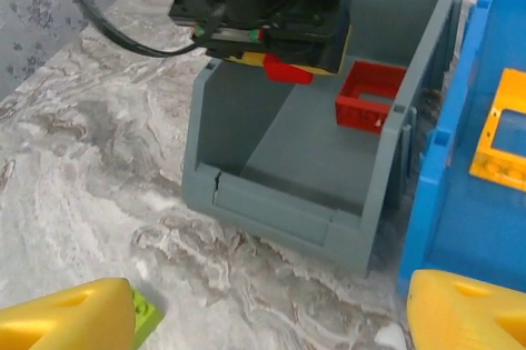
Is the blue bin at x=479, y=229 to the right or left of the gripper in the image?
right

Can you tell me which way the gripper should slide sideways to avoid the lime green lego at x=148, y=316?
right

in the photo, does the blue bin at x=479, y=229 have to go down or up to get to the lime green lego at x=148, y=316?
down

